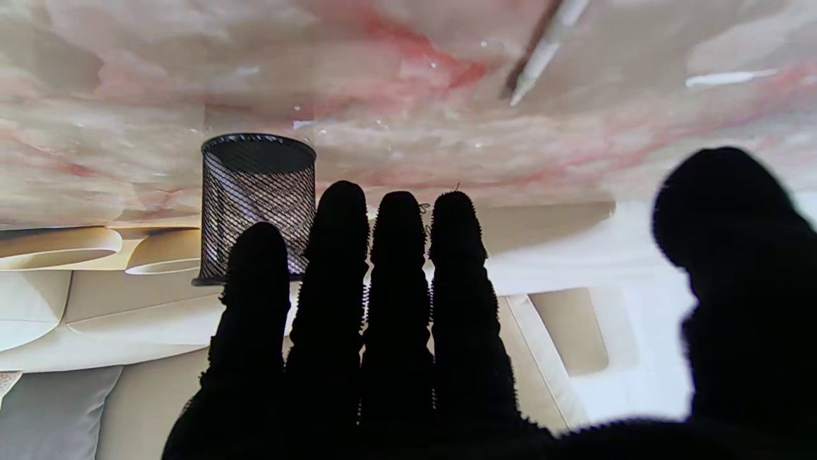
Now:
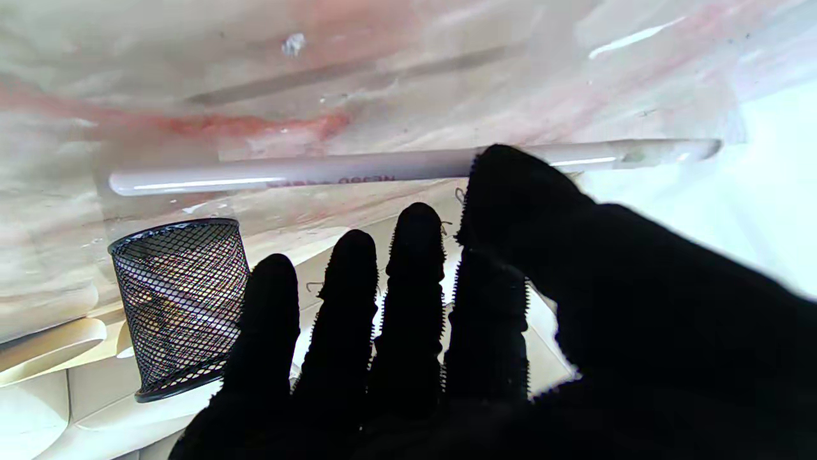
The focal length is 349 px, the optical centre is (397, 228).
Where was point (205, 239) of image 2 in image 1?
[288, 162]
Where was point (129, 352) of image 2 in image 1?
[137, 270]
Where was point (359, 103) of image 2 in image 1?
[504, 59]
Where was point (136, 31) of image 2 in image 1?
out of view
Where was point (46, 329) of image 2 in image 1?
[62, 227]
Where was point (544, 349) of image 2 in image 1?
[538, 369]
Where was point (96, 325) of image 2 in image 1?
[113, 237]
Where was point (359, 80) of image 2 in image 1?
[520, 34]
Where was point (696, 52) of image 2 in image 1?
[763, 113]
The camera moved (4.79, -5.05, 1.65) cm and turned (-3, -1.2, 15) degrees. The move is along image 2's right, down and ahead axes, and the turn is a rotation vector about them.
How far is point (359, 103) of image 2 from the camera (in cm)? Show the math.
Same point in image 1: (504, 59)
Lens distortion: small
Without the rotation = (504, 59) rotated by (3, 1.2, -15) degrees = (464, 11)
Disparity in x = 464 − 359 = 105 px
Pixels from centre = 464 − 397 = 67 px
Depth = (focal length × move right − pixels from centre × move ahead) ÷ disparity = (349 × 4.79 − 67 × 1.65) ÷ 105 = (1671.71 − 110.55) ÷ 105 = 1561.16 ÷ 105 = 14.9 cm
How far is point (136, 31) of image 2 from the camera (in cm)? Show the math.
Same point in image 1: out of view, so can't triangulate
Estimated depth ≈ 7.8 cm
